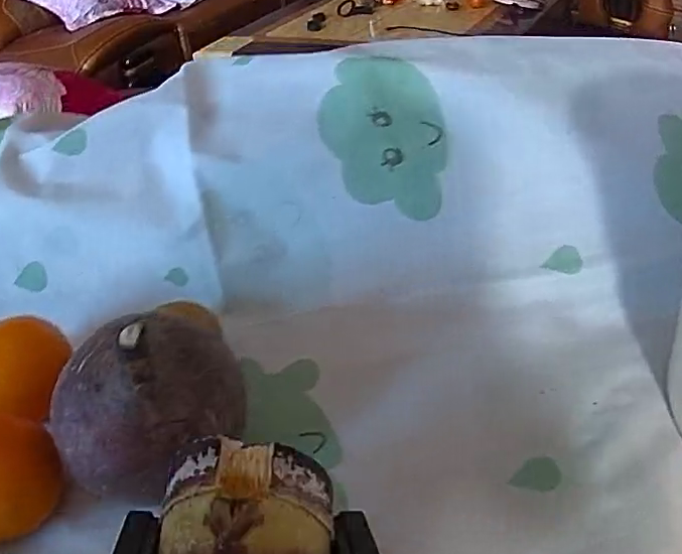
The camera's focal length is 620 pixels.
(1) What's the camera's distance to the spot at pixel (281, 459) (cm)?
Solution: It's about 10.6 cm away.
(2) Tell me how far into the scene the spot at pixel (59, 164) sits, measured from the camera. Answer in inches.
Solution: 8.3 in or so.
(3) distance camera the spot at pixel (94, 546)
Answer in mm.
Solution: Roughly 142 mm from the viewpoint.
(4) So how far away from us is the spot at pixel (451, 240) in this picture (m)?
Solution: Approximately 0.209 m.
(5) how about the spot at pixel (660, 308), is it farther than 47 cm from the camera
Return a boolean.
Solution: False
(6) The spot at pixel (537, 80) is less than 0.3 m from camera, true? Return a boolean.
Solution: True
